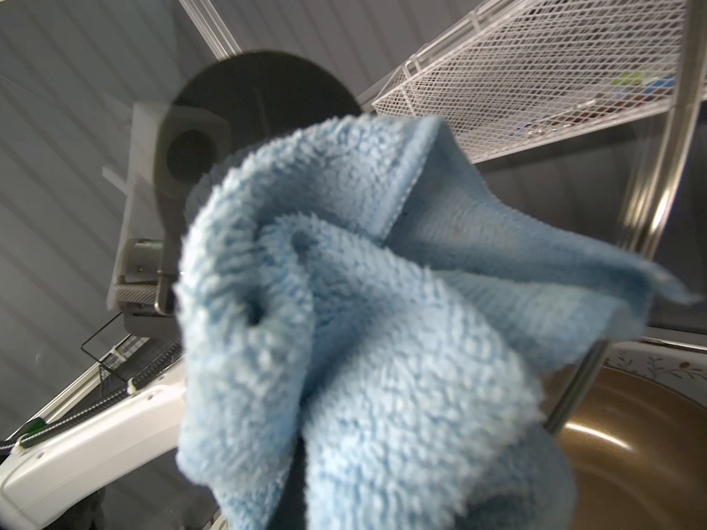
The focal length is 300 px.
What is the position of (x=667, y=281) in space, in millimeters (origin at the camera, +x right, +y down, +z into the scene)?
(68, 3, 69)

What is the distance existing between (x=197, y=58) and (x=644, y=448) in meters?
0.98

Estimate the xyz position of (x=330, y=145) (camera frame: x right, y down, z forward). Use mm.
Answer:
(-5, -21, 56)

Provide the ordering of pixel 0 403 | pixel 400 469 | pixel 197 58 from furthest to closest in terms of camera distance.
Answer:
1. pixel 197 58
2. pixel 0 403
3. pixel 400 469

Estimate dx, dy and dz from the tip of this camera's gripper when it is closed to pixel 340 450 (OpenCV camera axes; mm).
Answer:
(2, -19, -44)

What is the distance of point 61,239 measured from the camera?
54.0cm

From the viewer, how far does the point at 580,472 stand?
0.37 m

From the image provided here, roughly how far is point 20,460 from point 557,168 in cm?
60.9

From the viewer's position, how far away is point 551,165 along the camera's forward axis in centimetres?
39.8

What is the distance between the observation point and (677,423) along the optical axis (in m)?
0.32

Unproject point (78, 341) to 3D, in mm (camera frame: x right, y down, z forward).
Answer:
(-541, 139, 557)

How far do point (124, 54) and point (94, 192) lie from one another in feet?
0.92

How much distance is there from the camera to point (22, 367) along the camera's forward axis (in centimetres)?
51.3

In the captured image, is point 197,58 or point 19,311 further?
point 197,58

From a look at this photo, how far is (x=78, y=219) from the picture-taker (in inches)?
21.75

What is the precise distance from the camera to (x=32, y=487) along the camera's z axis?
216mm

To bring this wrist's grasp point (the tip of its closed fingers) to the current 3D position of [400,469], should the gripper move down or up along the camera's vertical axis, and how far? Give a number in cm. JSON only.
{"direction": "up", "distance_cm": 1.8}

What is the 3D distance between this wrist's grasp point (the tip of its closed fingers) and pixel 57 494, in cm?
28.7

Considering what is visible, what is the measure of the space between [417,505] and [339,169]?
5.5 centimetres

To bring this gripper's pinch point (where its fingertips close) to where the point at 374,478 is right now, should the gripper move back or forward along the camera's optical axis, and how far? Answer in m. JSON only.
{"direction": "back", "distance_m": 0.047}

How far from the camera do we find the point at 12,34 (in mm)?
495

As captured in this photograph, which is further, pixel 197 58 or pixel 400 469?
pixel 197 58

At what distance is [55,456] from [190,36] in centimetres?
78.5

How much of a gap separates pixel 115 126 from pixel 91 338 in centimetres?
40.0

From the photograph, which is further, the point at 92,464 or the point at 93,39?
the point at 93,39

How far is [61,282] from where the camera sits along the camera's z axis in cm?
54.0

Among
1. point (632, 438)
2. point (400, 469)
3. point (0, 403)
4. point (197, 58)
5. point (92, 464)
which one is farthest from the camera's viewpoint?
point (197, 58)
